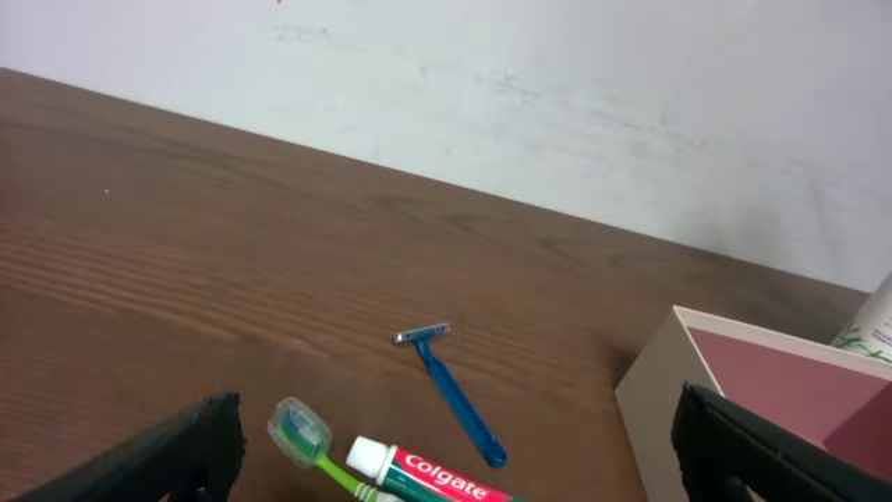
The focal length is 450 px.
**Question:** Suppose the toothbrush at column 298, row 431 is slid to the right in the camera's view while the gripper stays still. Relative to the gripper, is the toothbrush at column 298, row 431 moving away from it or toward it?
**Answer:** Toward it.

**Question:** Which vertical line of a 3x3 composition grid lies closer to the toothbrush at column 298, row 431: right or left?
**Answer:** Left.

